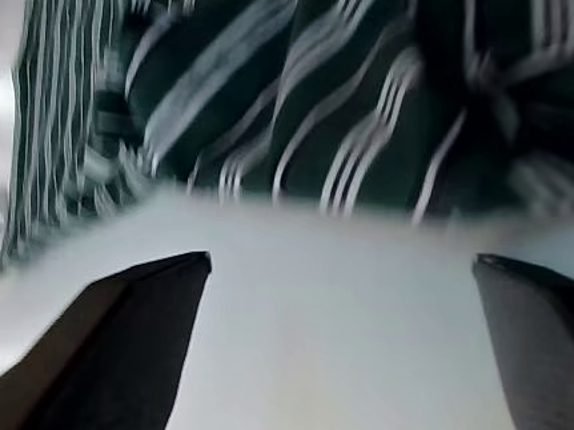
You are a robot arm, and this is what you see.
Check which of point column 25, row 217 and point column 337, row 37 is farther from the camera.
A. point column 25, row 217
B. point column 337, row 37
A.
So is point column 64, row 329 further from the camera than 100mm, would you say?
A. Yes
B. No
B.
Taking point column 69, row 326 as the reference, how far behind it is point column 215, row 84 in depth?
A. 19mm
B. 9mm
C. 42mm
D. 93mm
D.
